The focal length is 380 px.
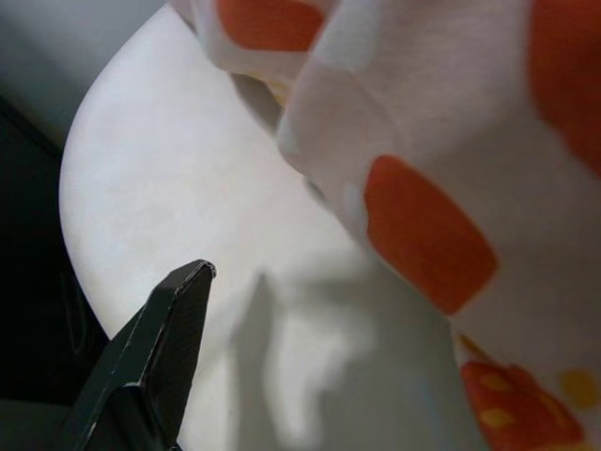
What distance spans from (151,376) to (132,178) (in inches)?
6.31

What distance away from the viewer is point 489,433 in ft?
0.284

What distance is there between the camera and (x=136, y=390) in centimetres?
6.7

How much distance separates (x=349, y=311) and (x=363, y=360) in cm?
1.8

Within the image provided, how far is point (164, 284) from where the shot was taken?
0.091 meters

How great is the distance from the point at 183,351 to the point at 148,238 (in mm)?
111

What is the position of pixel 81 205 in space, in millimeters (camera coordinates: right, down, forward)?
(-120, -10, 207)

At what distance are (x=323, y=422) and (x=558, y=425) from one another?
69mm

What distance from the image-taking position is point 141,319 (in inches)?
3.15

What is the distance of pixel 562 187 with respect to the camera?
0.216 feet

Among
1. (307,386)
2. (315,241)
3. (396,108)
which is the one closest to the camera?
(396,108)

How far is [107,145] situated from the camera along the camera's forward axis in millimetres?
225

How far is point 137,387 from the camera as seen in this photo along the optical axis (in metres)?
0.067

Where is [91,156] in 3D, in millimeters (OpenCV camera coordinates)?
(-124, -40, 223)

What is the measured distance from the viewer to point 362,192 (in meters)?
0.083

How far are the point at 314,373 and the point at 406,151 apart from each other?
0.299 ft

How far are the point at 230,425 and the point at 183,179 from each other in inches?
4.69

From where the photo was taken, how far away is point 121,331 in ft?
0.258

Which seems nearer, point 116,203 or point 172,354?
point 172,354

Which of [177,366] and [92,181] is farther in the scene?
[92,181]

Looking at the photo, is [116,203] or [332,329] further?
[116,203]

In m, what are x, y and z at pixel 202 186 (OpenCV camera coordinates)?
(-0.050, -0.019, 0.190)

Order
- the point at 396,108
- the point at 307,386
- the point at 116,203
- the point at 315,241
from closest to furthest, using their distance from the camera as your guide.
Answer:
the point at 396,108 < the point at 307,386 < the point at 315,241 < the point at 116,203
